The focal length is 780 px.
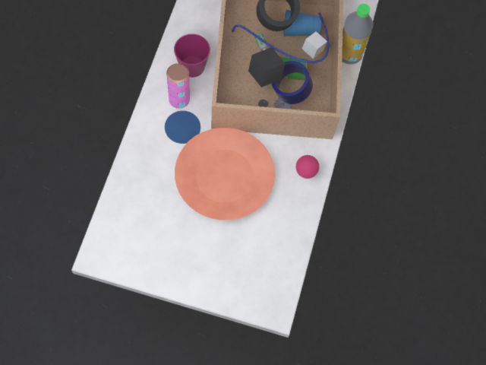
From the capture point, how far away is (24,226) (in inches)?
104.29

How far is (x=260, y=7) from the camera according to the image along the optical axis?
1908 millimetres

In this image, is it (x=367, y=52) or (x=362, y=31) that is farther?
(x=367, y=52)

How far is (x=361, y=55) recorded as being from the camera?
1.981 m

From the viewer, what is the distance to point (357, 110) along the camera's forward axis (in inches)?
113.33

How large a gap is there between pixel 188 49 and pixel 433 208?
47.28 inches

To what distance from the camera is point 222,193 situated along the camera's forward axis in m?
1.846

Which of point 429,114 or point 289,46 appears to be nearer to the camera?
point 289,46

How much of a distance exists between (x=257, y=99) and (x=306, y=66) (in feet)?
0.479

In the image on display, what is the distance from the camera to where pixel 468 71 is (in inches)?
116.70

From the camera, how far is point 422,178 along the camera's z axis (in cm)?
278.6

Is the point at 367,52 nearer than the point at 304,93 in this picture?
No

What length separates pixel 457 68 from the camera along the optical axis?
296.7 cm

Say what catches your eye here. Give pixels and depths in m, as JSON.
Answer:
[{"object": "cup", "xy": [303, 24], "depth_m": 1.971}]

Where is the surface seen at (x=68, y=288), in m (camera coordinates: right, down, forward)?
(-0.576, 0.350, 2.575)

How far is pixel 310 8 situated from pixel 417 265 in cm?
104.3

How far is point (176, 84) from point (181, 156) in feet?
0.561

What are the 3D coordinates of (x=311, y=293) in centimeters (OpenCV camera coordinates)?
(23.0, 37.2, 260.6)
